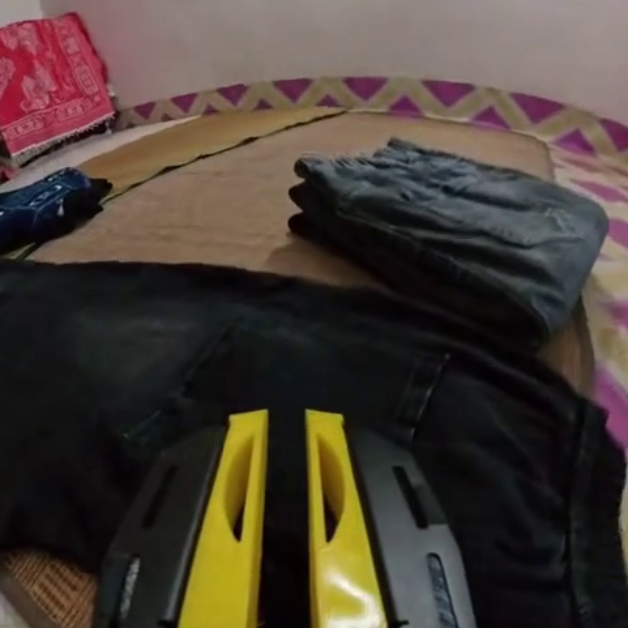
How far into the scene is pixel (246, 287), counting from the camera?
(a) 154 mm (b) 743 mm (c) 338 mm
(c)
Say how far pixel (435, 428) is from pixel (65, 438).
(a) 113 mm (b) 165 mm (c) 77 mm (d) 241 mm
(d)
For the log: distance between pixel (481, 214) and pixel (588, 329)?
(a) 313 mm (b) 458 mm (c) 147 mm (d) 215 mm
(c)
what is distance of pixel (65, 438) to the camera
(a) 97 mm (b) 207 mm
(b)
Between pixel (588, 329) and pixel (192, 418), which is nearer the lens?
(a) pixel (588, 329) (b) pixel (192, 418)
(b)
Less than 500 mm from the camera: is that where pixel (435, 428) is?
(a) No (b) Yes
(b)
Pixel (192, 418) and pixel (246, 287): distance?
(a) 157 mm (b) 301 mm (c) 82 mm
(a)
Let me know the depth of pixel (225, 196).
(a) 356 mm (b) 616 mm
(b)
